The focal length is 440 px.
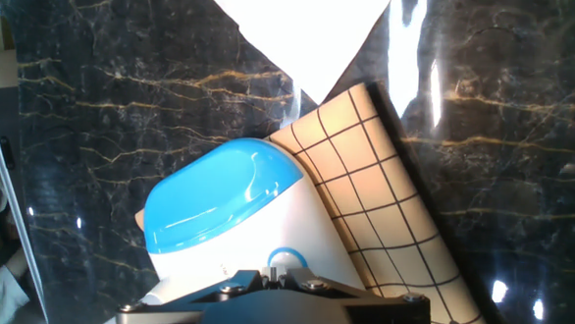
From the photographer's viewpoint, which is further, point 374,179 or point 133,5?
point 133,5

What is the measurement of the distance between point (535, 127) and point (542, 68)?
0.090 ft

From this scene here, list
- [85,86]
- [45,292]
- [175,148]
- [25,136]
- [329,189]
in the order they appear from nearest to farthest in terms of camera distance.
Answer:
[329,189] → [175,148] → [85,86] → [25,136] → [45,292]

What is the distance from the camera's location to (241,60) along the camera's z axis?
0.29m

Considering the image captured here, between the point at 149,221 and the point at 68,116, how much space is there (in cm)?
14.5

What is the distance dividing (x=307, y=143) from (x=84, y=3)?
0.23 metres

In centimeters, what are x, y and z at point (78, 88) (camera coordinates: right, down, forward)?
(-18.0, -6.3, 38.1)

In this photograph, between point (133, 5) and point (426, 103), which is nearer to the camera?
point (426, 103)

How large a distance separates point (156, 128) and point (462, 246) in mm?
233

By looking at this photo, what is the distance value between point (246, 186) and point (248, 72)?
0.248 ft

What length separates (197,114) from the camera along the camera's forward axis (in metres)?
0.32

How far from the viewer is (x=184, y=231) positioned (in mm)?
302

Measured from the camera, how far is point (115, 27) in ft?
1.12

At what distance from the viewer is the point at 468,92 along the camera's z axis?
0.22 metres

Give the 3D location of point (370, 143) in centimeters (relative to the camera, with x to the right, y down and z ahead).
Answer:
(4.5, -1.0, 23.9)

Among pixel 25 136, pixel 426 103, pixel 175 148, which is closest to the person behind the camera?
pixel 426 103

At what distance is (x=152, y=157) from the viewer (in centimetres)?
35.4

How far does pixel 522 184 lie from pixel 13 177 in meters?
0.57

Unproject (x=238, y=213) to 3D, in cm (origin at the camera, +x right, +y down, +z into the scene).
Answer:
(-3.0, 3.2, 27.6)

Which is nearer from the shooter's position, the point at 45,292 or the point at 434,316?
the point at 434,316

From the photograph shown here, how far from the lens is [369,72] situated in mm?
247

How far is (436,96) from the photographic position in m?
0.23

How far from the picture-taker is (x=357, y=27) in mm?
243
